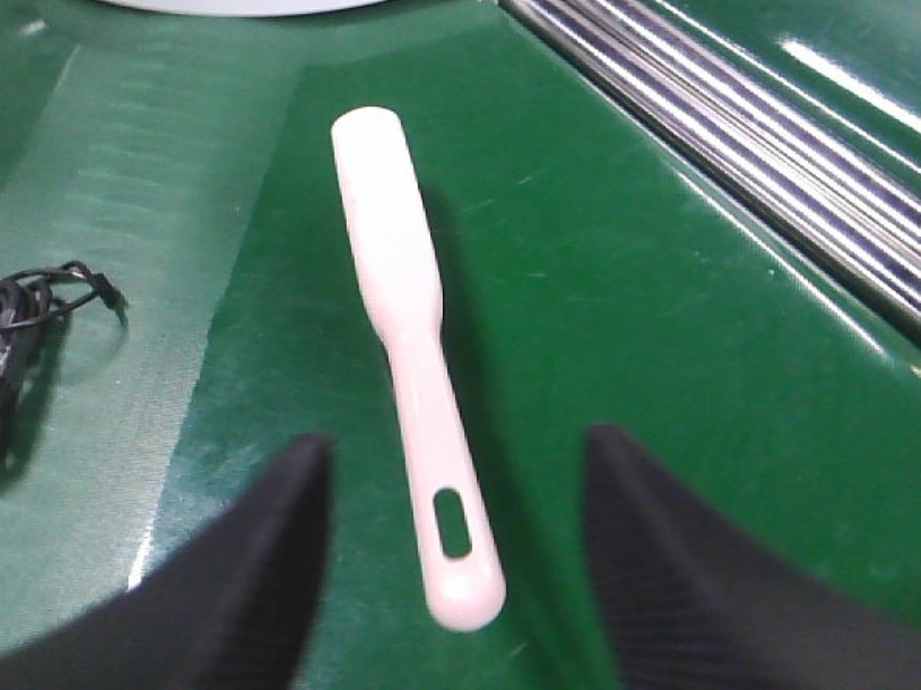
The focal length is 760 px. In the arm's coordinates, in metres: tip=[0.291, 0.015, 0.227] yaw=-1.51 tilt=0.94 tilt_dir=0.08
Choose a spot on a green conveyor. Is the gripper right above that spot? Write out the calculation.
Green conveyor: at (624, 410)
Where the gripper would land: (451, 636)
Gap right in the image ≈ 0.084 m
Gap up in the image ≈ 0.115 m
Image right, in the arm's axes = (cos(yaw), sin(yaw)) = (cos(-1.51), sin(-1.51)) = (0.061, -0.998)
Image up, in the arm's axes = (-sin(yaw), cos(yaw)) = (0.998, 0.061)
Move = gap right × image right + gap up × image up = 0.084 × (0.061, -0.998) + 0.115 × (0.998, 0.061) = (0.120, -0.077) m
New position = tip + move = (0.291, 0.015) + (0.120, -0.077) = (0.411, -0.062) m
Distance to move = √(0.120² + (-0.077)²) = 0.143 m
Lined up (within 0.02 m)? 0.143 ≥ 0.02, so no
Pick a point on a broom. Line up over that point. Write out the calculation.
Broom: at (395, 279)
Where the gripper would land: (451, 636)
Gap right in the image ≈ -0.027 m
Gap up in the image ≈ 0.156 m
Image right, in the arm's axes = (cos(yaw), sin(yaw)) = (cos(-1.51), sin(-1.51)) = (0.061, -0.998)
Image up, in the arm's axes = (-sin(yaw), cos(yaw)) = (0.998, 0.061)
Move = gap right × image right + gap up × image up = -0.027 × (0.061, -0.998) + 0.156 × (0.998, 0.061) = (0.154, 0.036) m
New position = tip + move = (0.291, 0.015) + (0.154, 0.036) = (0.445, 0.051) m
Distance to move = √(0.154² + 0.036²) = 0.158 m
Lined up before the move (within 0.02 m)? 0.158 ≥ 0.02, so no
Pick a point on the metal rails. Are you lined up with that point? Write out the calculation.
Metal rails: at (729, 133)
Where the gripper would land: (451, 636)
Gap right in the image ≈ 0.173 m
Gap up in the image ≈ 0.306 m
Image right, in the arm's axes = (cos(yaw), sin(yaw)) = (cos(-1.51), sin(-1.51)) = (0.061, -0.998)
Image up, in the arm's axes = (-sin(yaw), cos(yaw)) = (0.998, 0.061)
Move = gap right × image right + gap up × image up = 0.173 × (0.061, -0.998) + 0.306 × (0.998, 0.061) = (0.316, -0.154) m
New position = tip + move = (0.291, 0.015) + (0.316, -0.154) = (0.607, -0.139) m
Distance to move = √(0.316² + (-0.154)²) = 0.352 m
Lined up (within 0.02 m)? 0.352 ≥ 0.02, so no
